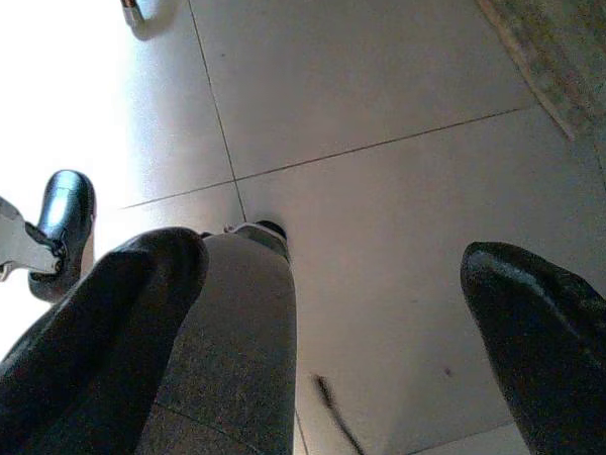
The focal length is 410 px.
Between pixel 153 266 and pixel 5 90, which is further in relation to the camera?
pixel 5 90

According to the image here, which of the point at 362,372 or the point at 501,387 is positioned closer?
the point at 501,387

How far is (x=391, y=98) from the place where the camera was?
60.7 centimetres

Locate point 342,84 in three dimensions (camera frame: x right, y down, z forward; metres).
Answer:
(0.059, -0.212, 0.601)

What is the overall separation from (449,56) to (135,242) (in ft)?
2.12

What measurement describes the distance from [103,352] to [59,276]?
22.93 inches

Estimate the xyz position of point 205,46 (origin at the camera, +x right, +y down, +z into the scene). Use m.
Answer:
(-0.142, -0.264, 0.589)

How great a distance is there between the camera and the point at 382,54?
603 millimetres

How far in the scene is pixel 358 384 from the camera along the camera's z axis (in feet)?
2.09

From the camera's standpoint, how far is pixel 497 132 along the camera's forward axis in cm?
62.3

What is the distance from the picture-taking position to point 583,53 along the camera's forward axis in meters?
0.63

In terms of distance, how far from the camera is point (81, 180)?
58.4 cm

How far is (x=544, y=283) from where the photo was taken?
0.234 ft

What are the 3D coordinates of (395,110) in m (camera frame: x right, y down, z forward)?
(0.138, -0.175, 0.608)

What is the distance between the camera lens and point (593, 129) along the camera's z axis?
2.076 feet

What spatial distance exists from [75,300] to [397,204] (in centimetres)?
57.9

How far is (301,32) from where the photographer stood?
0.59 meters

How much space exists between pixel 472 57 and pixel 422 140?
0.15 metres

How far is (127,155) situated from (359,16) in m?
0.40

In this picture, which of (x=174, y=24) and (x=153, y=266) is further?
(x=174, y=24)
